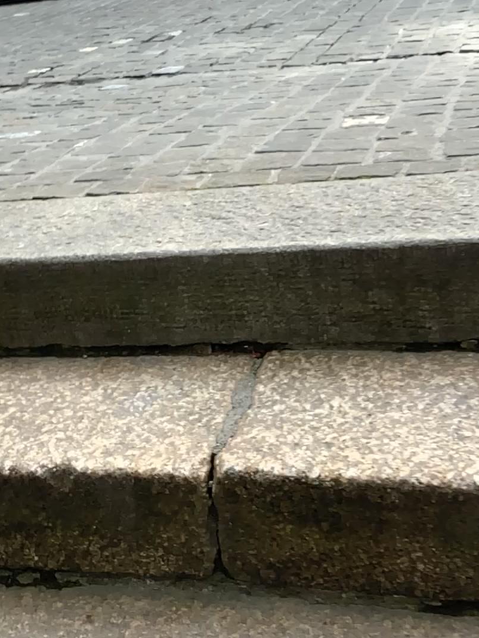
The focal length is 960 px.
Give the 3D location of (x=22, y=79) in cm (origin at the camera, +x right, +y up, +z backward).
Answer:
(-85, 95, -370)

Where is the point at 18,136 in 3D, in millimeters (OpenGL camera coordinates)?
(-586, 482, -2500)

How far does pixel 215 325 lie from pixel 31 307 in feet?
0.96

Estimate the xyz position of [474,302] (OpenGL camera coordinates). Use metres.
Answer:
(0.32, 0.02, -1.29)

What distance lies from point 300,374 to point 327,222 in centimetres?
24

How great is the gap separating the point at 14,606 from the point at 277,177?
84 centimetres

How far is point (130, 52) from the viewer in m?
4.02

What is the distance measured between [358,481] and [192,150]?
1.11m

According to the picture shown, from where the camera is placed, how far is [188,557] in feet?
3.93

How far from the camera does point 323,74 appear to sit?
2.92 meters

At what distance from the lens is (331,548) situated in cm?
113

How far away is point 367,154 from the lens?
1.78 meters

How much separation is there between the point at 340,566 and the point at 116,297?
0.52m

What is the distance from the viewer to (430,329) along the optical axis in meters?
1.33

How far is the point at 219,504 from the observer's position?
1158 mm

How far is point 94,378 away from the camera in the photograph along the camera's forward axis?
1423 millimetres

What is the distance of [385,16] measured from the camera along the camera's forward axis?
157 inches
